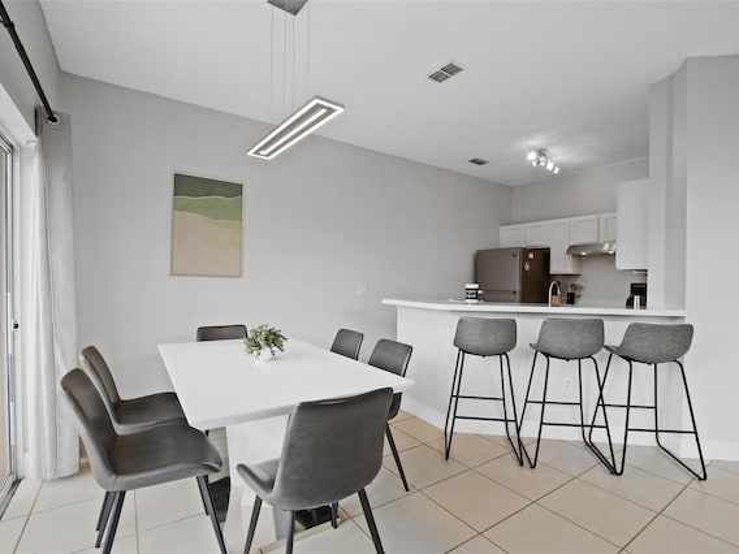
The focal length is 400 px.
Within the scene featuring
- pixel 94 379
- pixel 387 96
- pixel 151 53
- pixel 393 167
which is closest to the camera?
pixel 94 379

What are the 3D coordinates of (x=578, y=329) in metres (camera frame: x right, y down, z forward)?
(1.45, 0.36, 2.77)

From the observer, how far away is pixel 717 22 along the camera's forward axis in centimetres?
244

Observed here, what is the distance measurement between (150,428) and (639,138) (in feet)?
16.5

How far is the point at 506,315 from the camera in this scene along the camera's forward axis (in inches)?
129

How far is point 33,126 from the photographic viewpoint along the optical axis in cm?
234

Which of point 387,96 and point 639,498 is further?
point 387,96

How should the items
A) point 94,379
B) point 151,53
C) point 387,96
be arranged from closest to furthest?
point 94,379, point 151,53, point 387,96

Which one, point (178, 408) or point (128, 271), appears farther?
point (128, 271)

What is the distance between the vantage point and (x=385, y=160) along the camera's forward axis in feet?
16.0

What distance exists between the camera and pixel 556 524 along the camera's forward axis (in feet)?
6.80

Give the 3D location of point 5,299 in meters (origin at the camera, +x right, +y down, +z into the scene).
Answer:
(-2.11, 0.13, 2.37)

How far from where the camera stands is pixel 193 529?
2043 mm

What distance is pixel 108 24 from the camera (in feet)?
8.26

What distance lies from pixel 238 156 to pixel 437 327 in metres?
2.42

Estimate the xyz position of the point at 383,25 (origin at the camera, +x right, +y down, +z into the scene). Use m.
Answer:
(0.09, -1.56, 2.50)

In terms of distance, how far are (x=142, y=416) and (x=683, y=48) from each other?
4.17m

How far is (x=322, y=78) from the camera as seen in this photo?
3144mm

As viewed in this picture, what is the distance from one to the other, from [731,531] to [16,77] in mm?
4232

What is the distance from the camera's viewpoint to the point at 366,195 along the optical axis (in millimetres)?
4696

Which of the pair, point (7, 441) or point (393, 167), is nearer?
point (7, 441)

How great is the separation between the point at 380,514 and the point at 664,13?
10.8ft

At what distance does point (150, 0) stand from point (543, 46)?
2429 millimetres
